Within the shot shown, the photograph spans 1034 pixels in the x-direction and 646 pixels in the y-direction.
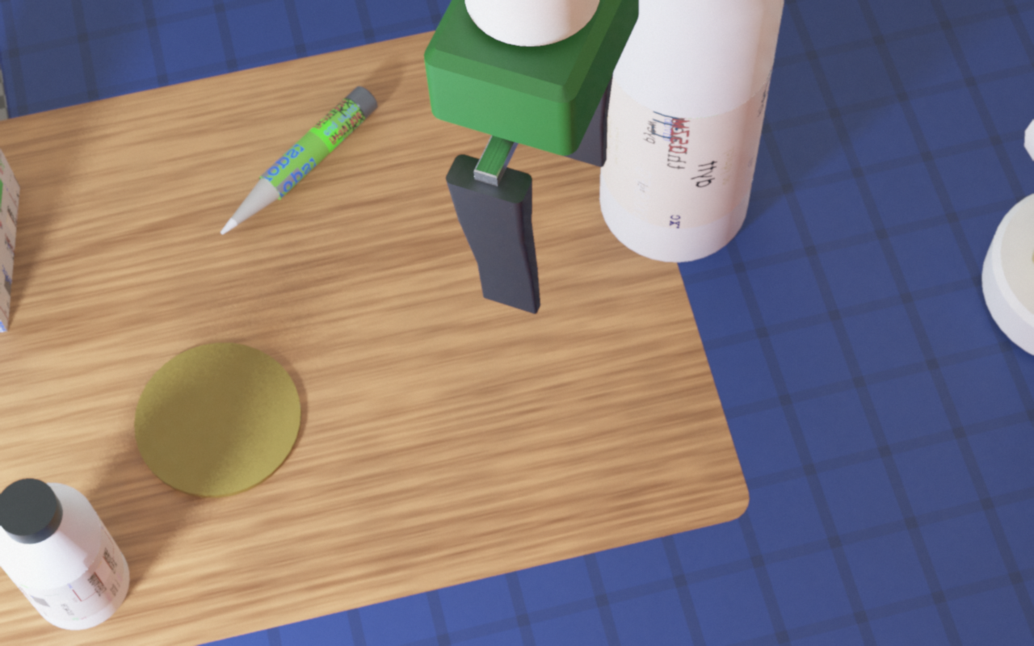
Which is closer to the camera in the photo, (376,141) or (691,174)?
(691,174)

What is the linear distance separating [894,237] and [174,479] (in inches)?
17.26

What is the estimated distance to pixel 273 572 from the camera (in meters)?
1.009

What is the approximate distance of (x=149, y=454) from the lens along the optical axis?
103.7 cm

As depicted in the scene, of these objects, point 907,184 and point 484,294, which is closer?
point 484,294

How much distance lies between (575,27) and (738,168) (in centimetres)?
40.5

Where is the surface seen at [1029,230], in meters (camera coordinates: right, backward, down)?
(0.290, -1.053, -0.052)

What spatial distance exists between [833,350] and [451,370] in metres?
0.218

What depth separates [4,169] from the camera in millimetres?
1088

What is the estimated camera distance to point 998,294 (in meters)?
1.045

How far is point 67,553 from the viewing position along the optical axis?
3.028 feet

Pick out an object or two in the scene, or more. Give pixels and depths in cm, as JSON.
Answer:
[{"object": "coaster", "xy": [217, 420], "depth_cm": 104.6}, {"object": "marker", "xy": [307, 153], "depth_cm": 110.7}]

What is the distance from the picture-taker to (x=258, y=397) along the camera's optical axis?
105.1cm

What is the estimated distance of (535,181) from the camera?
3.658ft

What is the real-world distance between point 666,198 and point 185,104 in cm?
31.7

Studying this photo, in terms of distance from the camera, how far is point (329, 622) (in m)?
0.996

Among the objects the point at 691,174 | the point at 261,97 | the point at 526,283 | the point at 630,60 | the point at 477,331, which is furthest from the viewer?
the point at 261,97

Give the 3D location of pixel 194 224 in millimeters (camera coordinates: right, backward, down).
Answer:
(-192, -1107, -59)
